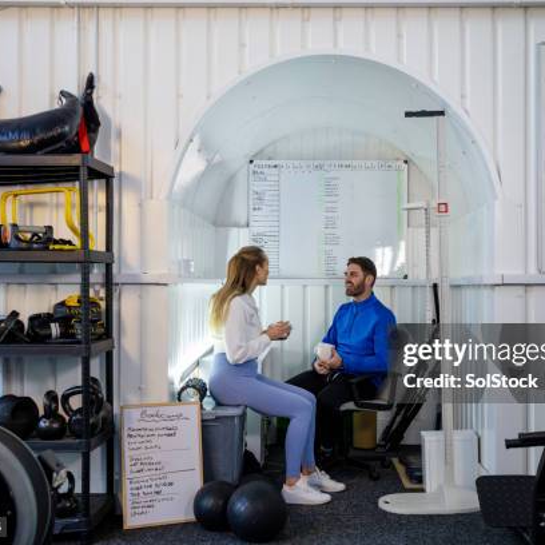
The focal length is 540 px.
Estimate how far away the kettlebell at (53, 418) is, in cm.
249.6
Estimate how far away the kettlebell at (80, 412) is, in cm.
253.1
